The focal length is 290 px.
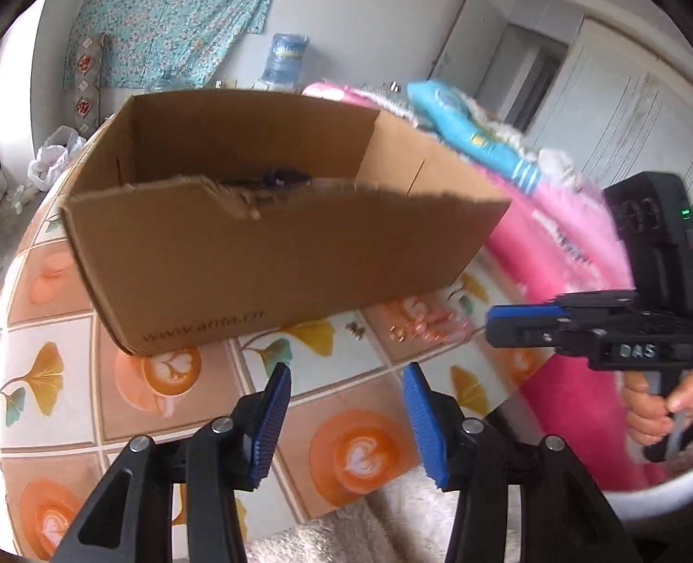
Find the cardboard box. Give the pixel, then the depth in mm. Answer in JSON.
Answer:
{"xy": [268, 258], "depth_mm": 135}

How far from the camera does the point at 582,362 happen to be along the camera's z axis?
311 mm

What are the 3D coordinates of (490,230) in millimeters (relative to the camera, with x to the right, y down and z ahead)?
(127, -47, 231)

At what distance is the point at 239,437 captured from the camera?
2.80 inches

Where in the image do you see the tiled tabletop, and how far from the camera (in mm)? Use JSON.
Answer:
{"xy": [122, 399], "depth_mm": 121}

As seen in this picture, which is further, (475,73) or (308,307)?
(475,73)

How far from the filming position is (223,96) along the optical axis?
233 millimetres

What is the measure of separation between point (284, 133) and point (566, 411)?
56.6 cm

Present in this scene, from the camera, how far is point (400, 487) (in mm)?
172

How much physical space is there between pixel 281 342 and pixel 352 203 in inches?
4.15

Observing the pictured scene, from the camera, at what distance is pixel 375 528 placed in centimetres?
14.3

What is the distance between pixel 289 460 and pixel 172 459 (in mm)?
90

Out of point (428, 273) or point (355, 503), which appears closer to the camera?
point (355, 503)

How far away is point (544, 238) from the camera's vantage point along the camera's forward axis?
1.438 ft

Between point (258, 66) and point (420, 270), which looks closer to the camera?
point (420, 270)

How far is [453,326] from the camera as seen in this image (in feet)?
0.821

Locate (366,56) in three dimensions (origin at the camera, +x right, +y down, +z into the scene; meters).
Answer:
(0.164, -1.797, 1.783)

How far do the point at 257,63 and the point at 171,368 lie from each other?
2.173 m

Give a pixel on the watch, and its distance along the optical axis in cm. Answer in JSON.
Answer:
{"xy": [277, 177], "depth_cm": 31.8}

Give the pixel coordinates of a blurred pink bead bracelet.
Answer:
(430, 325)

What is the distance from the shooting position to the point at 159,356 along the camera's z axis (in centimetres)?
14.8
